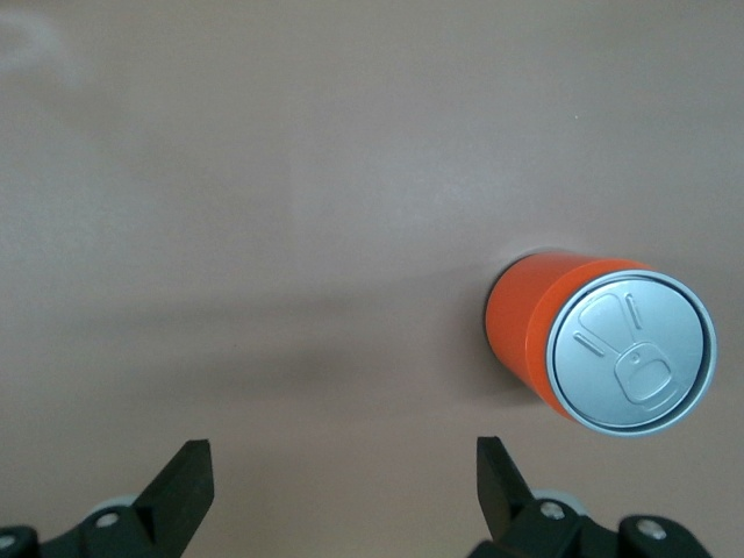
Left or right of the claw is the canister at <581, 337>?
right
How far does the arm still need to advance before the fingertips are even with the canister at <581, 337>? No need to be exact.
265 mm
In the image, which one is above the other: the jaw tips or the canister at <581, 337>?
the canister at <581, 337>
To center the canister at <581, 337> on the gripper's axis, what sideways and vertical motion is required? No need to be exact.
213 mm to the right; 26 mm down
